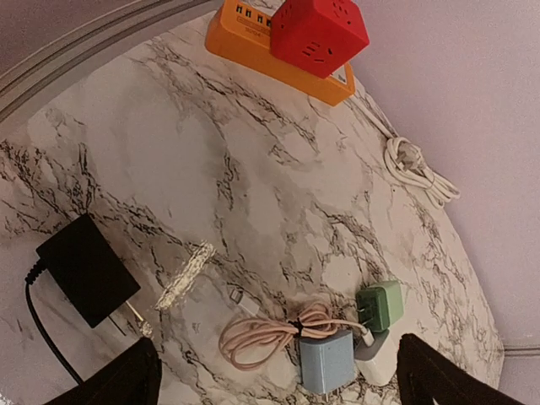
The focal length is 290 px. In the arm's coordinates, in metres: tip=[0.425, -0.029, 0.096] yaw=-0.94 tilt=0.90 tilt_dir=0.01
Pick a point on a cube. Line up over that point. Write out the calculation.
Cube: pixel (315, 34)
Spot straight below the gripper: (193, 323)
Gap right in the image ≈ 0.053 m
Gap up in the image ≈ 0.203 m
Image right, in the arm's axes = (cos(yaw), sin(yaw)) = (cos(-0.94), sin(-0.94)) = (0.590, -0.808)
Image up, in the arm's axes = (-sin(yaw), cos(yaw)) = (0.808, 0.590)
Move = gap right × image right + gap up × image up = 0.053 × (0.590, -0.808) + 0.203 × (0.808, 0.590) = (0.195, 0.077) m
Goal = tip + move = (0.425, -0.029) + (0.195, 0.077) = (0.620, 0.048) m
Distance to move = √(0.195² + 0.077²) = 0.210 m
Lined up to begin with (within 0.02 m)? 0.210 ≥ 0.02, so no
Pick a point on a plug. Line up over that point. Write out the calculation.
Plug: pixel (326, 359)
Spot straight below the gripper: (193, 323)
Gap right in the image ≈ 0.090 m
Gap up in the image ≈ -0.032 m
Image right, in the arm's axes = (cos(yaw), sin(yaw)) = (cos(-0.94), sin(-0.94)) = (0.590, -0.808)
Image up, in the arm's axes = (-sin(yaw), cos(yaw)) = (0.808, 0.590)
Move = gap right × image right + gap up × image up = 0.090 × (0.590, -0.808) + (-0.032) × (0.808, 0.590) = (0.027, -0.092) m
Goal = tip + move = (0.425, -0.029) + (0.027, -0.092) = (0.452, -0.121) m
Distance to move = √(0.027² + (-0.092)²) = 0.096 m
Lined up to begin with (within 0.02 m)? 0.096 ≥ 0.02, so no
